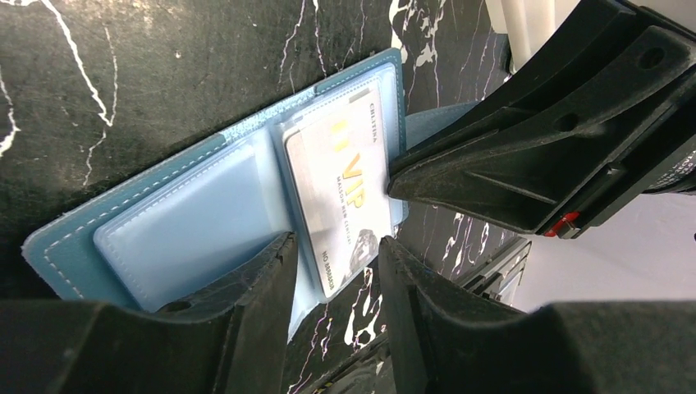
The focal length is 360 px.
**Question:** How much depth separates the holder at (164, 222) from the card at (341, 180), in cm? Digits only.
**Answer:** 5.4

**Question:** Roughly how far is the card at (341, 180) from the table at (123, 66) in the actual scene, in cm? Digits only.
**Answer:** 8.7

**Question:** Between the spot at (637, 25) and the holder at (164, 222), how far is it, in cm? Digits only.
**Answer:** 19.0

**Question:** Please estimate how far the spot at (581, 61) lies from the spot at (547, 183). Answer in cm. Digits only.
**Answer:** 5.5

